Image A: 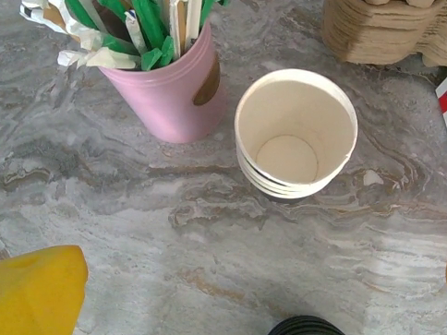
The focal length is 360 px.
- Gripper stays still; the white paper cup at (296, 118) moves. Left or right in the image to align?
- left
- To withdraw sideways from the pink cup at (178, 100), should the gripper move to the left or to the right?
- right
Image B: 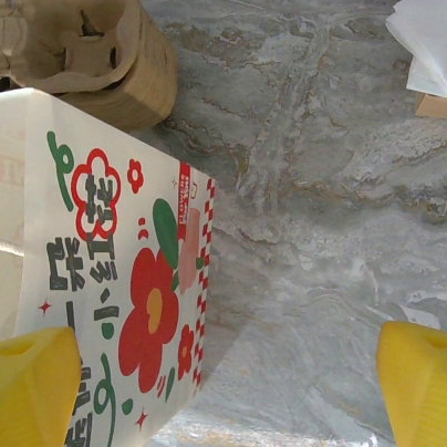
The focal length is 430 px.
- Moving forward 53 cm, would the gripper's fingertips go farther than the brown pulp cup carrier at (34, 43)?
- yes
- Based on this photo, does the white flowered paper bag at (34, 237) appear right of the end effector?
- no
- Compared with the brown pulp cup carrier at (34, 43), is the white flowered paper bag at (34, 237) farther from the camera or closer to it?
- closer
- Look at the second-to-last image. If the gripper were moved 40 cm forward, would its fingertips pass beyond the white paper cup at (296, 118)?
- yes
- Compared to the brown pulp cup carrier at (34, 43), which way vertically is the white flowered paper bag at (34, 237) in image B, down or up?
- down
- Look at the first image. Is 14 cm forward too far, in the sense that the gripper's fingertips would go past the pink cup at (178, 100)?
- no
